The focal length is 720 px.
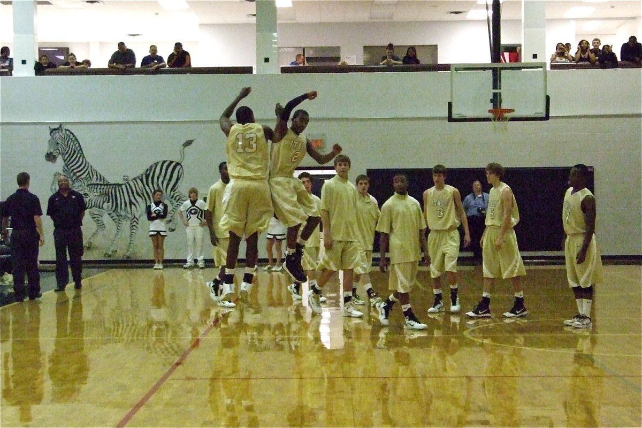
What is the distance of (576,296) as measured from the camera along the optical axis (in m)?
8.16

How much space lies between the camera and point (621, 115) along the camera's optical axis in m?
16.4

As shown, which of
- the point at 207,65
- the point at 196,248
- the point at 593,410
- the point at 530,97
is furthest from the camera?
the point at 207,65

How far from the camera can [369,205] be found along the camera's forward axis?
9.55 metres

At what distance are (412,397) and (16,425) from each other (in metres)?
2.70

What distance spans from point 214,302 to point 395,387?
5330 mm

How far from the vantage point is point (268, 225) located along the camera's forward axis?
7.52 metres

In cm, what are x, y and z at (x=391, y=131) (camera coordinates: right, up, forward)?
(165, 191, 1675)

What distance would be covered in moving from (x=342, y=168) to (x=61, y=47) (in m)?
19.0

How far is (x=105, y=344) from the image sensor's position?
746cm

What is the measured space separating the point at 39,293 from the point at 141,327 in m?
3.54

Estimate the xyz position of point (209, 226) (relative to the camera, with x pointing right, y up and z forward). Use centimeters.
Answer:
(-154, -17, 997)

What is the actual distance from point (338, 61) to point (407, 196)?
1515 cm

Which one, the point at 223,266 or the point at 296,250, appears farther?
the point at 223,266

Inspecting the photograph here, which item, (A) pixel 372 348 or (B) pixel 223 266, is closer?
(A) pixel 372 348

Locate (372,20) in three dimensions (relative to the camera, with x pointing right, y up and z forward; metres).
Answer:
(1.60, 6.02, 22.33)

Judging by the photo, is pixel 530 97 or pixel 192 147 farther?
pixel 192 147

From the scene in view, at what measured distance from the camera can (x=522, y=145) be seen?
54.9 feet

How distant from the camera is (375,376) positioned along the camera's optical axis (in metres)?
5.84

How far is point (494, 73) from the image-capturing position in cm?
1309

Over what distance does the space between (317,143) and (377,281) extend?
4.81m

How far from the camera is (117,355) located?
689 cm

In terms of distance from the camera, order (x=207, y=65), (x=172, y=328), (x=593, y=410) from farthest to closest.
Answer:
(x=207, y=65)
(x=172, y=328)
(x=593, y=410)
